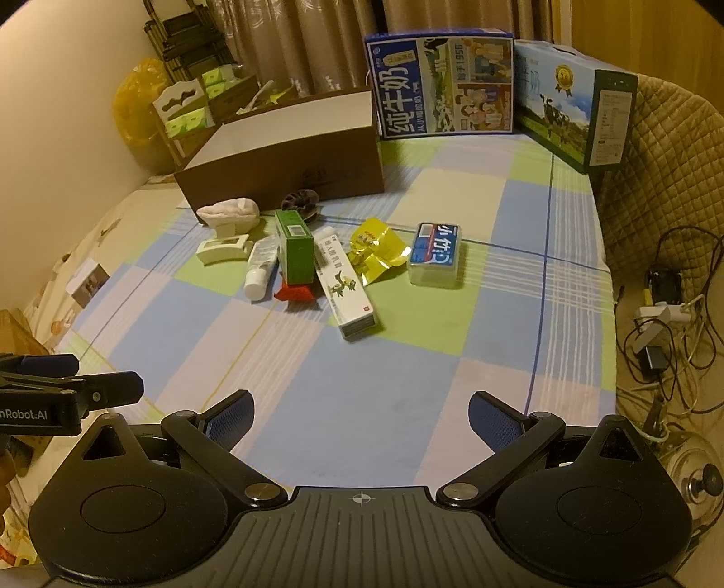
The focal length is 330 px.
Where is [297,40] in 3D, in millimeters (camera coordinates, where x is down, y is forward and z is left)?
(-1506, 1403, 354)

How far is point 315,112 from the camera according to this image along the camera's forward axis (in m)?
0.617

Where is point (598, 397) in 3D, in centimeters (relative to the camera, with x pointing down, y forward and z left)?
(8.0, 25.5, -22.3)

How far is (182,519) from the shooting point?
44 mm

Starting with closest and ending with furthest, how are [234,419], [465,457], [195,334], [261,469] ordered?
[234,419], [465,457], [261,469], [195,334]

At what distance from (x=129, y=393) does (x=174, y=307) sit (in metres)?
0.316

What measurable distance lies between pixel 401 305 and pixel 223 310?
0.742ft

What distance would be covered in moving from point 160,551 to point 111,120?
2.095m

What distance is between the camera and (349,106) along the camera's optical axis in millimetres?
606

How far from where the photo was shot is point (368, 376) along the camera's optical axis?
1.051 ft

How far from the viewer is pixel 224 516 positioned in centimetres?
4.8

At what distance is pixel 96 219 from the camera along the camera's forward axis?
1.405 metres

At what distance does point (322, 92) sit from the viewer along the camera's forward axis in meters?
1.667

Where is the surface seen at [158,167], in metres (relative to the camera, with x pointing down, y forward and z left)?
(-0.871, 1.625, 1.213)

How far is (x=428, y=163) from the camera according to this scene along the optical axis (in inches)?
21.78

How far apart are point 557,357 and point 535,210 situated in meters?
0.247

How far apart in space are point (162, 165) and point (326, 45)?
116.2 centimetres

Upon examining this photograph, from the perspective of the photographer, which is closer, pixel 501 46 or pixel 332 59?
pixel 501 46

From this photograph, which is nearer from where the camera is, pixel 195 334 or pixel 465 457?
pixel 465 457

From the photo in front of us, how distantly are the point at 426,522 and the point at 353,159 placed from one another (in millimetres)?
493

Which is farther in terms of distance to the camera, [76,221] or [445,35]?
[76,221]

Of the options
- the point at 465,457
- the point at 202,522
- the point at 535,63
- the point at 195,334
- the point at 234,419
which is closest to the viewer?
the point at 202,522

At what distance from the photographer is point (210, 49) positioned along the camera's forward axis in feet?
4.907
